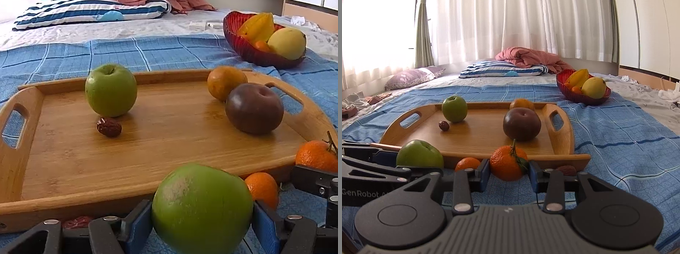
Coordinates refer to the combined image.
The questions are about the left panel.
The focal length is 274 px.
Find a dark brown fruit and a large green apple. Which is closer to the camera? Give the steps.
Dark brown fruit: at (253, 113), depth ≈ 28.6 cm
Large green apple: at (202, 212), depth ≈ 12.5 cm
Compare the depths: 12.5 < 28.6
Closer to the camera: large green apple
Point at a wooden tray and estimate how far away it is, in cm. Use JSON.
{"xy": [67, 179], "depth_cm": 21.1}
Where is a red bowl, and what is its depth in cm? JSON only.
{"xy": [260, 56], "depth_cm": 57.3}
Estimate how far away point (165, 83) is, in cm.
40.5
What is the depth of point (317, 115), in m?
0.310
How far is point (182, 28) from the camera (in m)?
0.915
